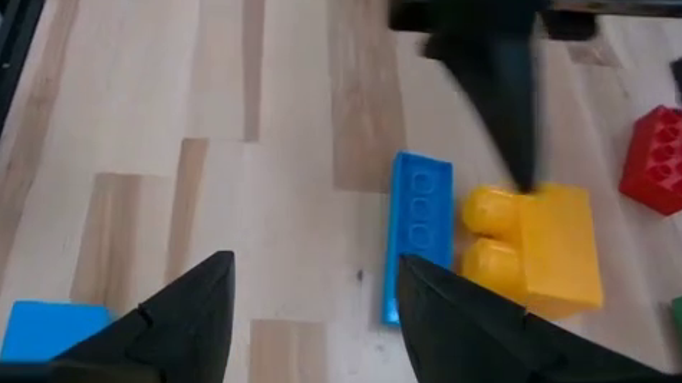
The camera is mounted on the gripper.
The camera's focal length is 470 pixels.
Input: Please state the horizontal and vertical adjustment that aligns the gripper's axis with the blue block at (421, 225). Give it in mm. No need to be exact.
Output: right: 68 mm / down: 49 mm
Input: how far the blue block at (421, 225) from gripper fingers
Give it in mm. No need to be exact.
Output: ~155 mm
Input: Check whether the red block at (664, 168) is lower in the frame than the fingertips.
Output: no
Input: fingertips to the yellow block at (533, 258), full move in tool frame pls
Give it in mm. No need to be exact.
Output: right: 116 mm / down: 55 mm / forward: 104 mm
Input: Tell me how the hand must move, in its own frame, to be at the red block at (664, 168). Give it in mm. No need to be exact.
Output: right: 222 mm / down: 28 mm / forward: 166 mm
